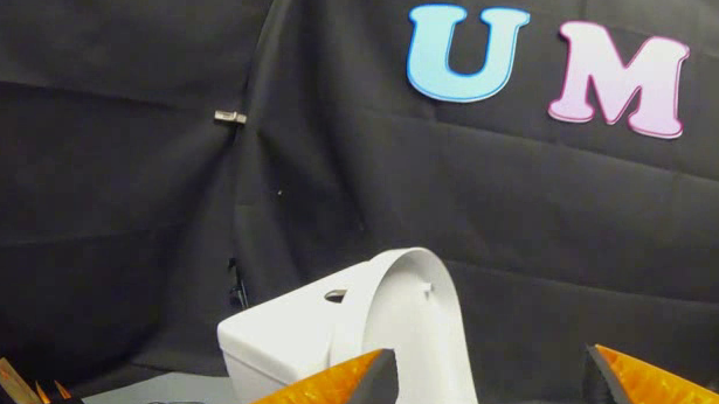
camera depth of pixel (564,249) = 78.2 centimeters
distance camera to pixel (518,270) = 83.5 centimeters
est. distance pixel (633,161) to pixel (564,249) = 29.2 centimeters
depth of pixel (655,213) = 67.9 centimeters
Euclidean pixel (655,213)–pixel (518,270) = 36.7 centimeters
